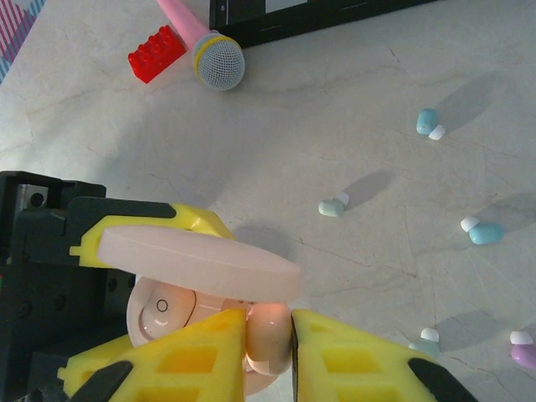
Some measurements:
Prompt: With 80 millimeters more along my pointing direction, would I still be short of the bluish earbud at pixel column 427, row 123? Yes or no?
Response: Yes

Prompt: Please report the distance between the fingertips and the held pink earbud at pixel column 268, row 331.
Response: 7 millimeters

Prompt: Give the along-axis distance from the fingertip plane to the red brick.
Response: 343 millimeters

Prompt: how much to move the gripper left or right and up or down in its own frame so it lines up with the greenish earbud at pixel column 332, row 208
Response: Right 57 millimeters; down 58 millimeters

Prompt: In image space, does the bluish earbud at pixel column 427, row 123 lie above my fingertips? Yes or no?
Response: Yes

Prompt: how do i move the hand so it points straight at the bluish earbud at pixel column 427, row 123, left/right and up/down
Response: Right 131 millimeters; up 12 millimeters

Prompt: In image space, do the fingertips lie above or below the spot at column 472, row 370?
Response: Above

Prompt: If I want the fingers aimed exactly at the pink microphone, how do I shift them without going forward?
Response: Left 54 millimeters; up 63 millimeters

